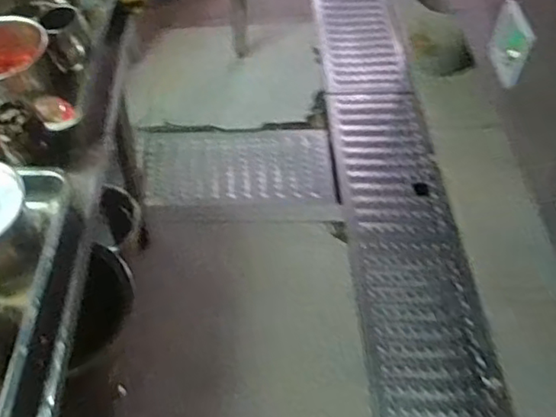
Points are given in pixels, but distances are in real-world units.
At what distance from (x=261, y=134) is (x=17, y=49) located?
3.144 ft

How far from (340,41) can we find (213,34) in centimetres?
43.7

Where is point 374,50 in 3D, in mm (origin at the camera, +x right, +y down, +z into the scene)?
(317, -535, 2066)

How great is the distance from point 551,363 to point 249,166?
0.853 m

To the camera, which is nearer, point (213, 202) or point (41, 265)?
point (41, 265)

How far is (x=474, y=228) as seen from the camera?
1.677 metres

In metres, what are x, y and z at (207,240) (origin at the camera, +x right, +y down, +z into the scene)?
(-0.196, 0.084, 1.655)

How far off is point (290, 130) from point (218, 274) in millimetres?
483

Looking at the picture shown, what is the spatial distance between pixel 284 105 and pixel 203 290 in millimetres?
685

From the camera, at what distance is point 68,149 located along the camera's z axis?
86.1 centimetres

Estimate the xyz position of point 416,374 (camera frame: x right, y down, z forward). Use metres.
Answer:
(0.297, 0.361, 1.475)

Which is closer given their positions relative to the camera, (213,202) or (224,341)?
(224,341)

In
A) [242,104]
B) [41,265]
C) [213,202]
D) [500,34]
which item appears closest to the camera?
[41,265]

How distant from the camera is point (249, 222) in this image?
169.5cm

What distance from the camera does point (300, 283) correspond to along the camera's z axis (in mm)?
1591

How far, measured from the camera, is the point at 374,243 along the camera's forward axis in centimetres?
164.4

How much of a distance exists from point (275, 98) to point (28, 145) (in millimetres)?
1223

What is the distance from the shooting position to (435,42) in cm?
183.4

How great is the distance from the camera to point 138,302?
1466 mm

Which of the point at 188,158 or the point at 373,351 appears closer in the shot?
the point at 373,351

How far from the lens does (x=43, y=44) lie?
0.873 meters

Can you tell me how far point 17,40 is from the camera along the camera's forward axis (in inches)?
35.82

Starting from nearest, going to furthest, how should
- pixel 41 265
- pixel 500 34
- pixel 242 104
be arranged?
1. pixel 41 265
2. pixel 500 34
3. pixel 242 104
